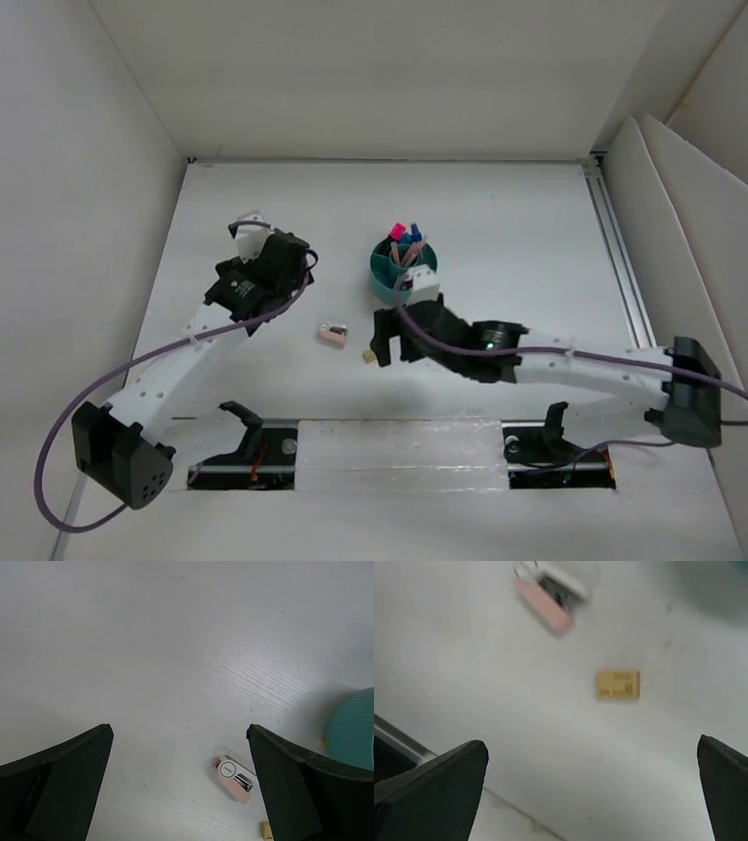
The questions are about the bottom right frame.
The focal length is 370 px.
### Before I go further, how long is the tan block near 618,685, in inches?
1.4 in.

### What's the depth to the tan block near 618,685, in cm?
28.9 cm.

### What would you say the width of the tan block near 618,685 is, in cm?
2.3 cm.

